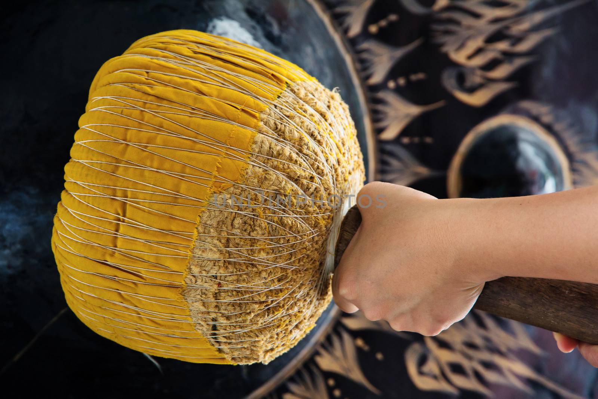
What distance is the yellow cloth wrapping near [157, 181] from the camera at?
356mm
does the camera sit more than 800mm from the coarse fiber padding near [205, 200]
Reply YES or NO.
NO
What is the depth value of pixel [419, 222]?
356mm
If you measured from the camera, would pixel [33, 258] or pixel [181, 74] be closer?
Pixel [181, 74]
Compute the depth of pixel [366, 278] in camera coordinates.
385mm
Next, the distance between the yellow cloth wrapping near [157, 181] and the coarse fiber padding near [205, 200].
32mm
